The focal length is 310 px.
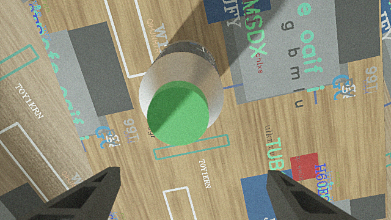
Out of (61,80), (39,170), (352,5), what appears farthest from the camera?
(39,170)

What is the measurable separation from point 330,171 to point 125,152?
0.613 feet

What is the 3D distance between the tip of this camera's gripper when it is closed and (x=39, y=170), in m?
0.206

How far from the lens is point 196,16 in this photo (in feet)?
0.777

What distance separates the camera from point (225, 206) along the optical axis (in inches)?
11.54

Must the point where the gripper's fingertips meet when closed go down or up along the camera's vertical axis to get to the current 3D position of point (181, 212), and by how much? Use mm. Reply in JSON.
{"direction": "down", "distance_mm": 68}

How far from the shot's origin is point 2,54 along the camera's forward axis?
24.9cm

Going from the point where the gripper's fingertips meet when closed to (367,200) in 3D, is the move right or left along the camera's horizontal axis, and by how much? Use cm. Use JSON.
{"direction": "right", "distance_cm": 16.3}

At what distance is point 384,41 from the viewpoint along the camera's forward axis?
0.797 feet

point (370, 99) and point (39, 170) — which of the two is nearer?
point (370, 99)

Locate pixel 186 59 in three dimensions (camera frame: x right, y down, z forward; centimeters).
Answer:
(-0.5, -2.8, 16.9)

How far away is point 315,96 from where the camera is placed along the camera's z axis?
257 millimetres

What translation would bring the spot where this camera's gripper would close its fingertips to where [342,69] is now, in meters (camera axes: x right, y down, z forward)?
(0.120, -0.062, 0.113)

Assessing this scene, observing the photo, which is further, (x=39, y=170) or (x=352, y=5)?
(x=39, y=170)

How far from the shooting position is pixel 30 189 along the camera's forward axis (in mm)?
290

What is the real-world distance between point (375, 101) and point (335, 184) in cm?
8.3

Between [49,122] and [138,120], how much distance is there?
78 mm

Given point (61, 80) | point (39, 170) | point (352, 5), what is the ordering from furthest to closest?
point (39, 170)
point (61, 80)
point (352, 5)

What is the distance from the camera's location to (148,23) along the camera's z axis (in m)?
0.239

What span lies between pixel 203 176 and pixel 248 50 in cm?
12.0

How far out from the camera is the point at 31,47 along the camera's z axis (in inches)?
9.71

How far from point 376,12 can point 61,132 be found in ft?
0.902

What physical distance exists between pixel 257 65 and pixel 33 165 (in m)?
0.219

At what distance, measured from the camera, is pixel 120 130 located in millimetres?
268

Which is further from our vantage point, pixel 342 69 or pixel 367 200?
pixel 367 200

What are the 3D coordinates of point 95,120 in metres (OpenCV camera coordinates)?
(-0.087, 0.009, 0.266)

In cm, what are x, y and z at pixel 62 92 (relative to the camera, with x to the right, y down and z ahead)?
(-11.1, -1.5, 25.8)
